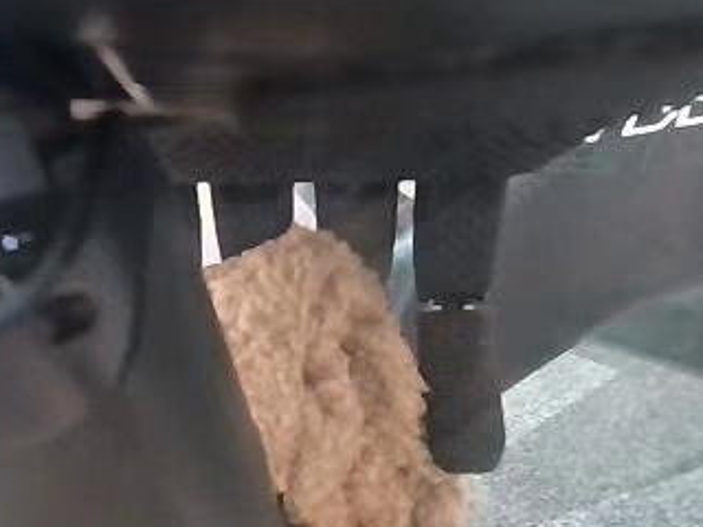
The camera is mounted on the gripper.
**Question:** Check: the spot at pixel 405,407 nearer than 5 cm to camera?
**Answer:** no

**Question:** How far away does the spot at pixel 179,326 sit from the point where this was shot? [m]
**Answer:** approximately 0.069 m

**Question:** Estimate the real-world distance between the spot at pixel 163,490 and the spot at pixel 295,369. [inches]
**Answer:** approximately 1.4 in

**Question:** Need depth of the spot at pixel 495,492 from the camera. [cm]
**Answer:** approximately 56.7 cm

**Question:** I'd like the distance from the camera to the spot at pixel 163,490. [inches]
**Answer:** approximately 2.8 in

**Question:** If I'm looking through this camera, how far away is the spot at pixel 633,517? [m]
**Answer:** approximately 0.491 m

